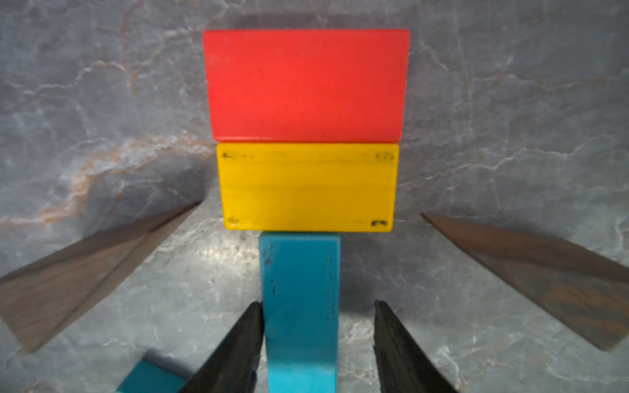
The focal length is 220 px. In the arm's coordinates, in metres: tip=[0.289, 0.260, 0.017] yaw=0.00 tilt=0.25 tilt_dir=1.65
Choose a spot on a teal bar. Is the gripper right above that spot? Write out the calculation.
Teal bar: at (300, 258)
Spot straight below the gripper: (315, 318)
Offset right in the picture ≈ -0.006 m
Offset up in the picture ≈ 0.031 m
Picture right, in the arm's axes = (cos(yaw), sin(yaw)) = (cos(0.00), sin(0.00)) = (1.000, 0.000)
Picture up, in the arm's axes = (-sin(yaw), cos(yaw)) = (0.000, 1.000)
Move = offset right × picture right + offset up × picture up = -0.006 × (1.000, 0.000) + 0.031 × (0.000, 1.000) = (-0.006, 0.031) m
Goal = tip + move = (0.289, 0.260) + (-0.006, 0.031) = (0.283, 0.291) m
Distance to move = √((-0.006)² + 0.031²) = 0.032 m
Lined up (within 0.02 m)? 0.032 ≥ 0.02, so no
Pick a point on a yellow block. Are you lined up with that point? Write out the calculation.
Yellow block: at (309, 187)
Spot straight below the gripper: (315, 318)
Offset right in the picture ≈ -0.002 m
Offset up in the picture ≈ 0.055 m
Picture right, in the arm's axes = (cos(yaw), sin(yaw)) = (cos(0.00), sin(0.00)) = (1.000, 0.000)
Picture up, in the arm's axes = (-sin(yaw), cos(yaw)) = (0.000, 1.000)
Move = offset right × picture right + offset up × picture up = -0.002 × (1.000, 0.000) + 0.055 × (0.000, 1.000) = (-0.002, 0.055) m
Goal = tip + move = (0.289, 0.260) + (-0.002, 0.055) = (0.287, 0.315) m
Distance to move = √((-0.002)² + 0.055²) = 0.055 m
Lined up (within 0.02 m)? 0.055 ≥ 0.02, so no
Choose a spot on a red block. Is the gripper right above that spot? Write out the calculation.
Red block: at (298, 85)
Spot straight below the gripper: (315, 318)
Offset right in the picture ≈ -0.006 m
Offset up in the picture ≈ 0.085 m
Picture right, in the arm's axes = (cos(yaw), sin(yaw)) = (cos(0.00), sin(0.00)) = (1.000, 0.000)
Picture up, in the arm's axes = (-sin(yaw), cos(yaw)) = (0.000, 1.000)
Move = offset right × picture right + offset up × picture up = -0.006 × (1.000, 0.000) + 0.085 × (0.000, 1.000) = (-0.006, 0.085) m
Goal = tip + move = (0.289, 0.260) + (-0.006, 0.085) = (0.283, 0.345) m
Distance to move = √((-0.006)² + 0.085²) = 0.085 m
Lined up (within 0.02 m)? 0.085 ≥ 0.02, so no
